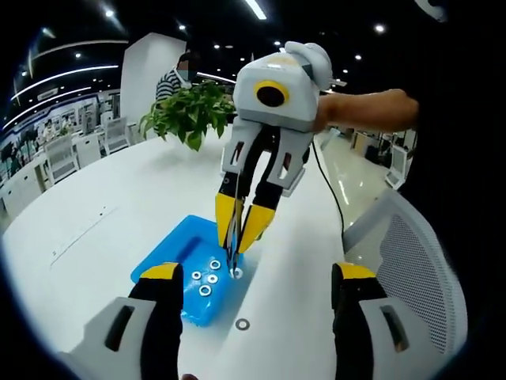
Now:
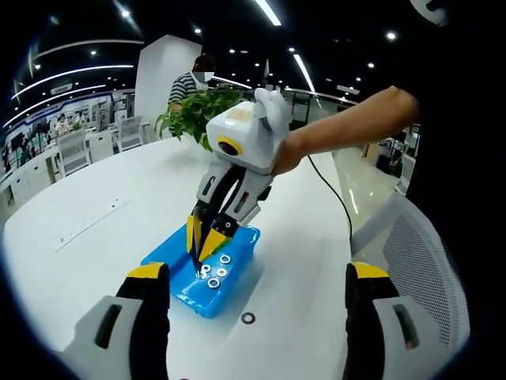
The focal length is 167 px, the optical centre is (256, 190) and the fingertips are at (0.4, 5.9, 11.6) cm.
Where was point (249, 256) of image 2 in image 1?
[239, 261]
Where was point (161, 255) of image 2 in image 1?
[153, 263]
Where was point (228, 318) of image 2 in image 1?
[222, 325]
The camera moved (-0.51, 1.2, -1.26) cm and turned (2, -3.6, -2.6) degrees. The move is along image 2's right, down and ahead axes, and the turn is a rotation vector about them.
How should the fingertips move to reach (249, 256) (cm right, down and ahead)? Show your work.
Match in image 1: (239, 261)
Lens distortion: small
With the camera's turn undone = (239, 261) rotated by (-2, 3.6, 2.6) degrees = (246, 267)
Disparity in y = 267 - 256 = 11 px
Pixels from centre = 267 - 190 = 77 px
Depth = (focal length × move down - pixels from centre × move ahead) / disparity = (167 × 1.2 - 77 × (-1.26)) / 11 = (200.4 - (-97.02)) / 11 = 297.42 / 11 = 27.0 cm
Right of the camera ≈ -1.2 cm
Down from the camera ≈ 11.3 cm
Offset = (right, down, depth) - fingertips = (-1.2, 11.3, 27.0) - (0.4, 5.9, 11.6) = (-1.6, 5.4, 15.4) cm
Between the fingers? no
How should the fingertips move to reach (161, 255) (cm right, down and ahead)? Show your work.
Match in image 1: (153, 263)
Lens distortion: too large to triangulate
Depth by eye ≈ 21.2 cm
Right of the camera ≈ -14.5 cm
Down from the camera ≈ 9.8 cm
Offset = (right, down, depth) - fingertips = (-14.5, 9.8, 21.2) - (0.4, 5.9, 11.6) = (-14.9, 3.9, 9.6) cm
Between the fingers? no
